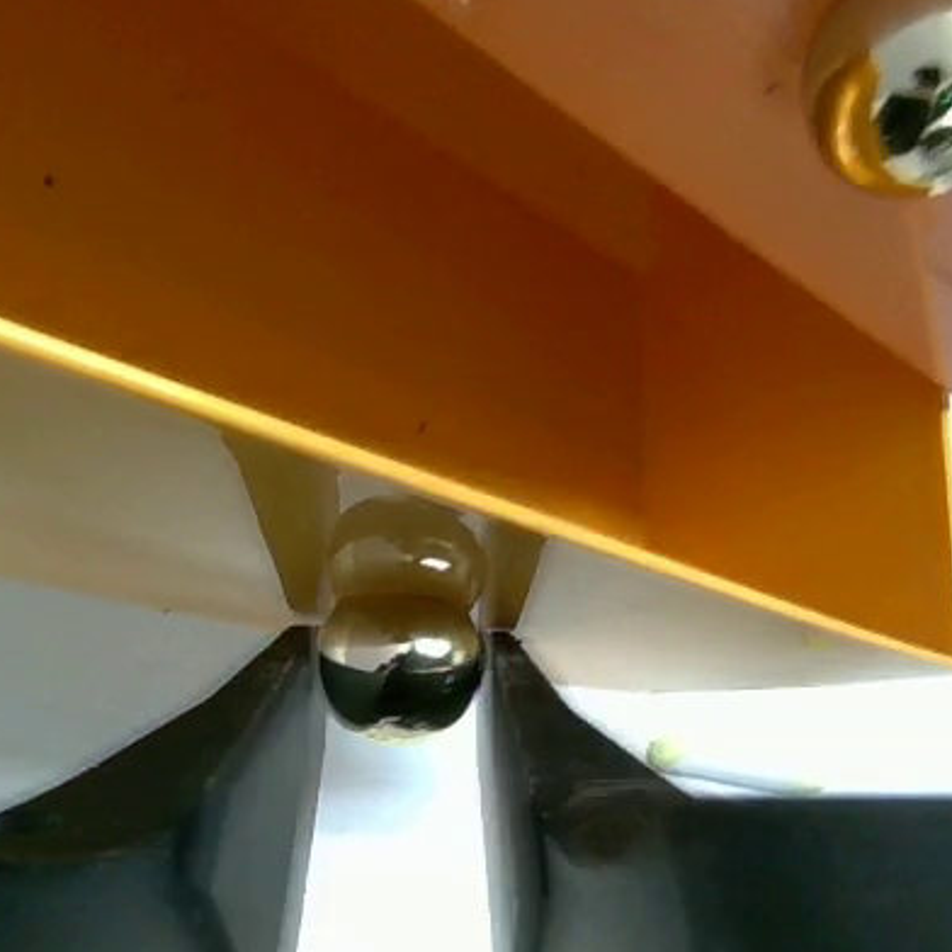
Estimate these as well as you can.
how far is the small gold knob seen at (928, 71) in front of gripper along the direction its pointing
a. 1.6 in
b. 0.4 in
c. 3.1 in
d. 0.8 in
b
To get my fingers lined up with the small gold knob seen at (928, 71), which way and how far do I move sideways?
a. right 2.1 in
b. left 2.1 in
a
